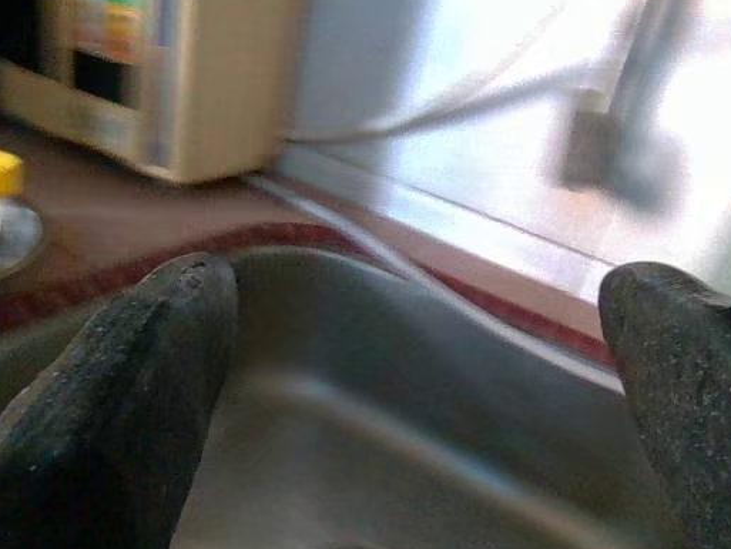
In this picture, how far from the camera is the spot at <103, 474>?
The camera is 6.1 centimetres from the spot at <103, 474>.

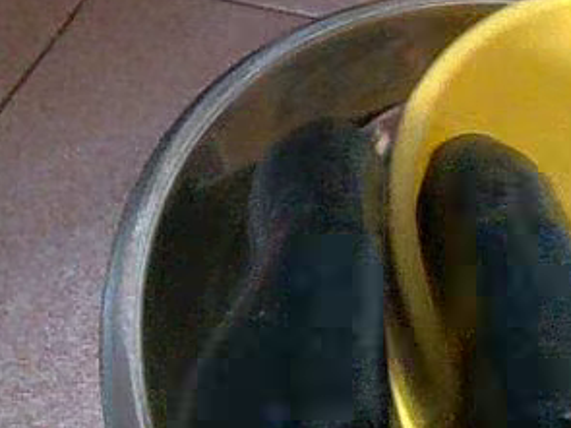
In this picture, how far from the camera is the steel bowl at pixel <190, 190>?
The camera is 15.9 centimetres from the steel bowl at pixel <190, 190>.

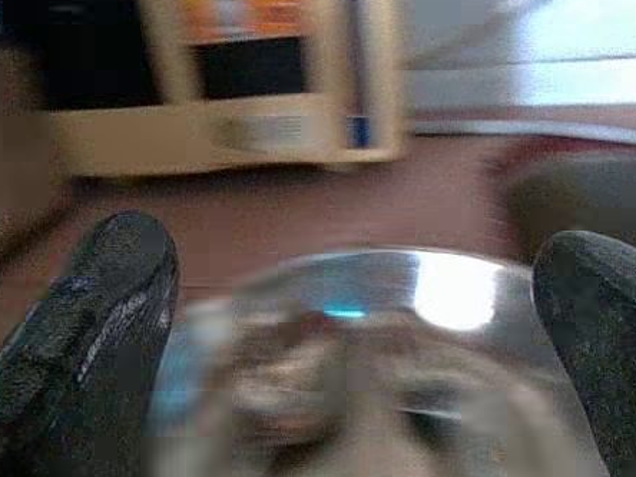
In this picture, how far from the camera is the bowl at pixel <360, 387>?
The camera is 19.8 centimetres from the bowl at pixel <360, 387>.

